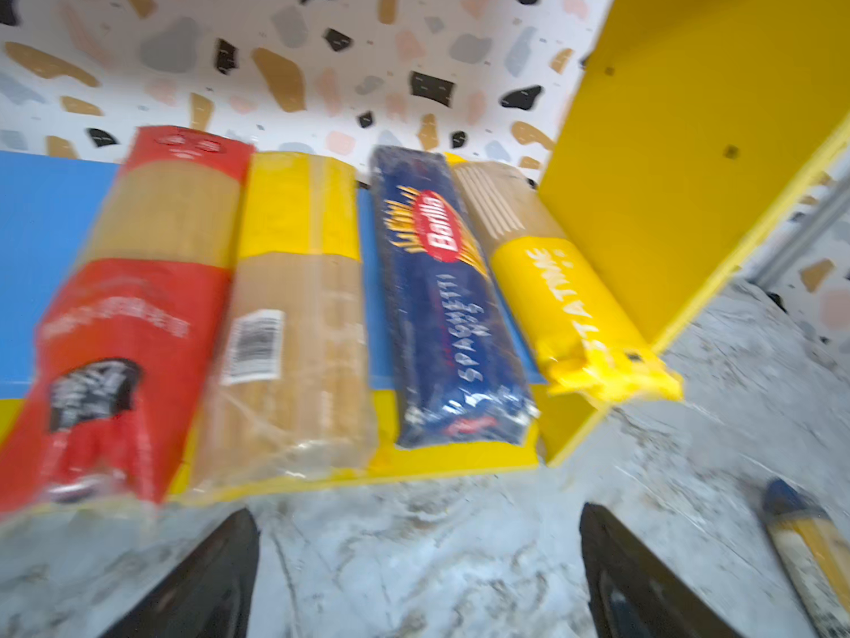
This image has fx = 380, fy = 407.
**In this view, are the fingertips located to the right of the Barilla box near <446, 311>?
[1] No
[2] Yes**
1

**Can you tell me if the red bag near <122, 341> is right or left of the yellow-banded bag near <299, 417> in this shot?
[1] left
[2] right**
1

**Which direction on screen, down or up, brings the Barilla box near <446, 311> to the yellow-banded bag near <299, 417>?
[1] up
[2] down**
2

